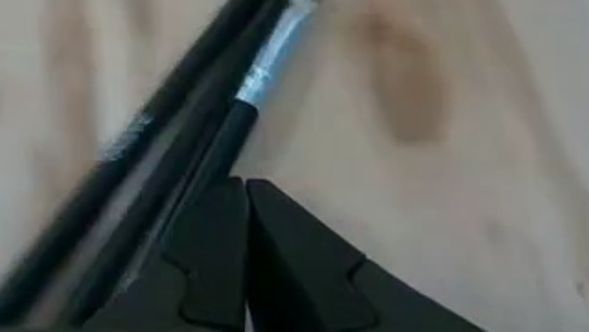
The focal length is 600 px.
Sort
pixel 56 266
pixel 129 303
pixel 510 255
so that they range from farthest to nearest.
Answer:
1. pixel 510 255
2. pixel 56 266
3. pixel 129 303

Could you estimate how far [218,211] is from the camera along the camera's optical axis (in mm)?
91

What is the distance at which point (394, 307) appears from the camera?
0.067 m

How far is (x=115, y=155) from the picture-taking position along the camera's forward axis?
9.7 cm

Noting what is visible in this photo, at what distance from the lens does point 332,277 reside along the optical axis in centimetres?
7.3

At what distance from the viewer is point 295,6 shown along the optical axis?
0.117 metres

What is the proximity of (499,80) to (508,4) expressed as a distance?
0.019 metres

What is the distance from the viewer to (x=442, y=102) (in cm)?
11.9

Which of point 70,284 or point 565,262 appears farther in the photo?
point 565,262

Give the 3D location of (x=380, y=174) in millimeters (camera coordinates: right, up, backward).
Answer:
(15, -1, -110)

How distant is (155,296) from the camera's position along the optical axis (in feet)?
0.212

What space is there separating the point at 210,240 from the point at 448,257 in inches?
1.85

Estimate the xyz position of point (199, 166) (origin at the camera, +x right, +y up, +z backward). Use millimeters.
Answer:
(-16, 0, -101)

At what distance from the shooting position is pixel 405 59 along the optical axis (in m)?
0.120

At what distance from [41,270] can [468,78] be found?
0.086 m

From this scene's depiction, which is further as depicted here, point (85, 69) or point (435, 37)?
point (435, 37)

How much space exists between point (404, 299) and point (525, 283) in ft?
0.165

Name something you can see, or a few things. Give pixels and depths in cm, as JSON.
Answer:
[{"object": "thin handles", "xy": [159, 176], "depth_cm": 9.8}]
